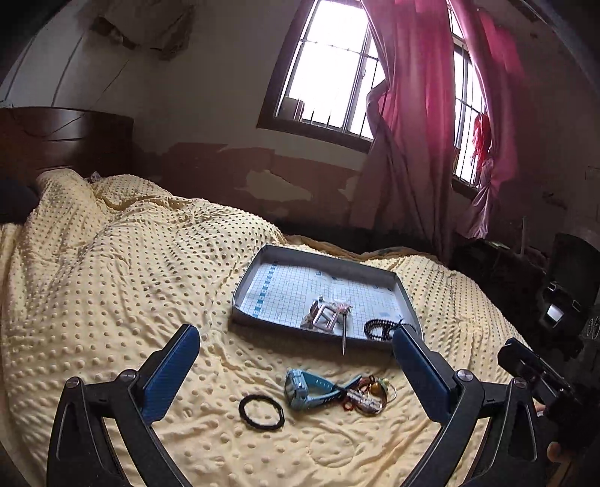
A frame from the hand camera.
Along the viewing direction, how far away is the spot at pixel [300, 298]? Use a full sentence. From the lens, the spot at pixel [300, 298] is about 45.6 centimetres away.
The spot at pixel [422, 253] or the spot at pixel [425, 397], which one's closer? Use a full sentence. The spot at pixel [425, 397] and the spot at pixel [422, 253] differ in depth, and the closer of them is the spot at pixel [425, 397].
Which of these two is further from the camera: the spot at pixel [316, 248], the spot at pixel [346, 163]? Use a full sentence. Comparing the spot at pixel [316, 248] with the spot at pixel [346, 163], the object at greater depth is the spot at pixel [346, 163].
Give me the range from the camera to the spot at pixel [228, 112]. Use a full sentence. From the viewpoint of this photo, the spot at pixel [228, 112] is 108.6 centimetres away.
Measure how far the spot at pixel [228, 112] and the spot at pixel [316, 248] are from each other. Use a full sentence. The distance separating the spot at pixel [228, 112] and the spot at pixel [316, 248] is roughly 93.2 centimetres.
how far away is the spot at pixel [276, 133] from the camera in this shot
Use a full sentence. Measured from the camera, the spot at pixel [276, 133] is 113.4 centimetres away.
